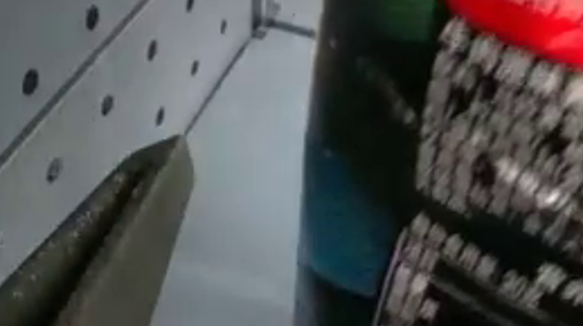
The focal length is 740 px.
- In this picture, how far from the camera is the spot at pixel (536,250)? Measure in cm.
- about 5.2 cm
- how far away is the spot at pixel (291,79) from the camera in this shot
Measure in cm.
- about 26.9 cm
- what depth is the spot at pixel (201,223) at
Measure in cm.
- about 21.9 cm
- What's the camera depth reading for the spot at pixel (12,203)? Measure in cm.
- about 16.2 cm
